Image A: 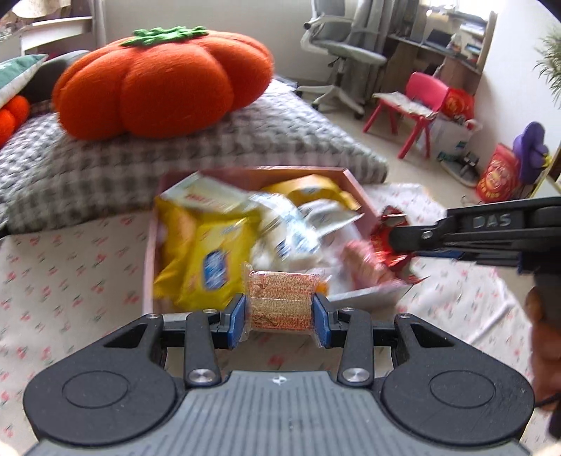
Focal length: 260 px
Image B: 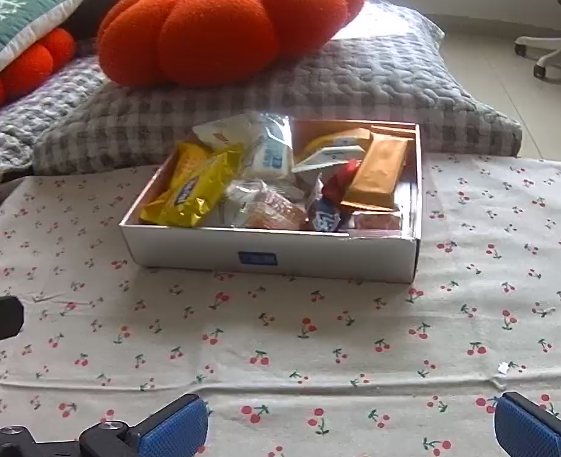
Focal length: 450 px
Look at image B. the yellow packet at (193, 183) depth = 0.381 m.
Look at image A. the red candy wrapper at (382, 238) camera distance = 0.188 m.
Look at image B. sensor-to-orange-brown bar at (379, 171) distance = 0.359 m.
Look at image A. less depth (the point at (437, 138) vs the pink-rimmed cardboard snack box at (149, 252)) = The pink-rimmed cardboard snack box at (149, 252).
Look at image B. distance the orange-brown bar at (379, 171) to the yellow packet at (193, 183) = 0.154 m.
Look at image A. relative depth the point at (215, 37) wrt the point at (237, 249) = 0.105 m.
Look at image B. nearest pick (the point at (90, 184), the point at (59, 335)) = The point at (59, 335).
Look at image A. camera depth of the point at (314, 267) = 0.213 m.
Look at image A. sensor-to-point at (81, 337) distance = 0.186 m.
